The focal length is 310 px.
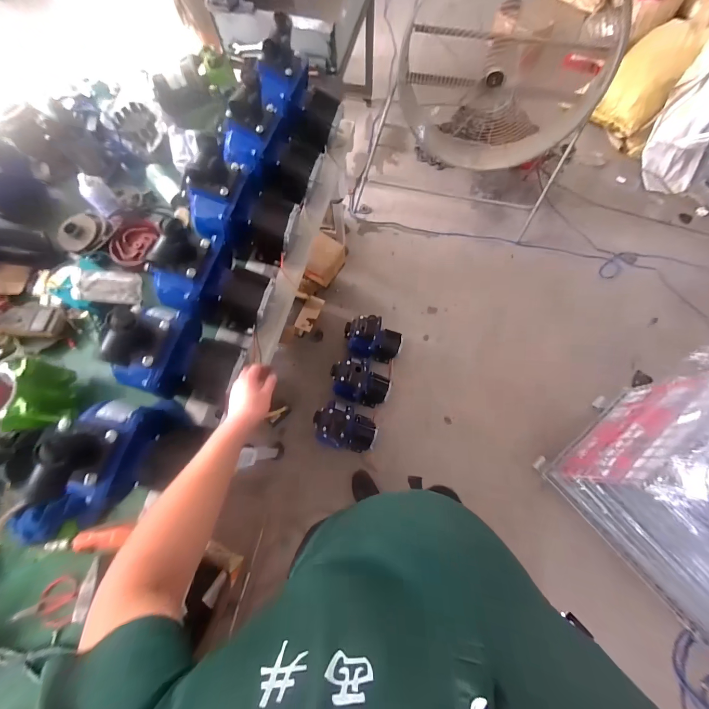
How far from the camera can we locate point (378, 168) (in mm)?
1926

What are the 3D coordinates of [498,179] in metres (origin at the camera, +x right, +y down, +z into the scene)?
(0.872, -1.061, 1.852)

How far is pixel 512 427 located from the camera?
148.3 centimetres

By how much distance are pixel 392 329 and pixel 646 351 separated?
1.256 meters

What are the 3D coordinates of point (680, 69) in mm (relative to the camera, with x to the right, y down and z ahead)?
(1766, -1541, 1653)

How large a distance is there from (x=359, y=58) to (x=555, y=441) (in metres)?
2.640

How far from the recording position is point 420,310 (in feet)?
5.540

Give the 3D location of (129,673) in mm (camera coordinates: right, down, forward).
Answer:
(-179, 255, 243)

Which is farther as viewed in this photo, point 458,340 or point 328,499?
point 458,340

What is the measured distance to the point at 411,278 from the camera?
5.750 feet

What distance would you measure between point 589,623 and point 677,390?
99.9cm

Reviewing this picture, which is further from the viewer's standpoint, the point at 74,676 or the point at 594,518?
the point at 594,518

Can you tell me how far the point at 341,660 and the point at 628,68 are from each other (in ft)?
9.503

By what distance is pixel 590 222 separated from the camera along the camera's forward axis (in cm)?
192.3

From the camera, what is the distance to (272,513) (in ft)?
4.747

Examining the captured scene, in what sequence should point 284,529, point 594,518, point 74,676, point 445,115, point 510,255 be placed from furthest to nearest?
point 445,115 > point 510,255 > point 284,529 > point 594,518 > point 74,676

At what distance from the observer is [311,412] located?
59.91 inches

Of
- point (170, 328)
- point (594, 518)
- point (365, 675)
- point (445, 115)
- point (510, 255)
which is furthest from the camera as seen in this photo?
point (445, 115)

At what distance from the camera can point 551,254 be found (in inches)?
69.79

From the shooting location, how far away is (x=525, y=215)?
1.740 m

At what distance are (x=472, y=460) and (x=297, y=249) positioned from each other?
1234 millimetres

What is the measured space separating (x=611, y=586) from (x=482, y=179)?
6.927ft

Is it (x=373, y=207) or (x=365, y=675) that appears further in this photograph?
(x=373, y=207)
